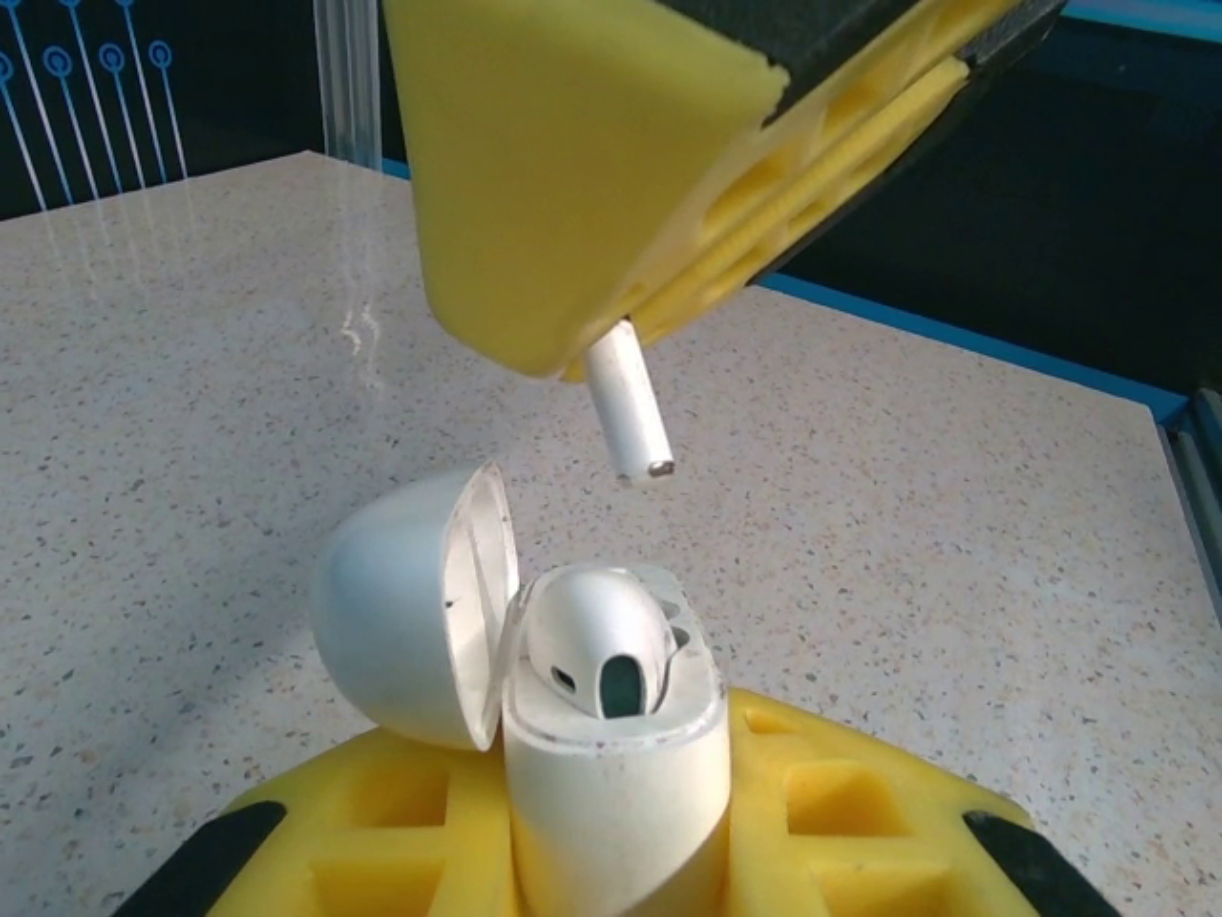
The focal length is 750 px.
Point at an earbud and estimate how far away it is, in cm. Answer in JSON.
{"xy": [600, 640], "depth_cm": 6.2}
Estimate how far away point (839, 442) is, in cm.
39.0
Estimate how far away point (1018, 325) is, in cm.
54.5
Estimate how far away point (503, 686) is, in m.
0.067
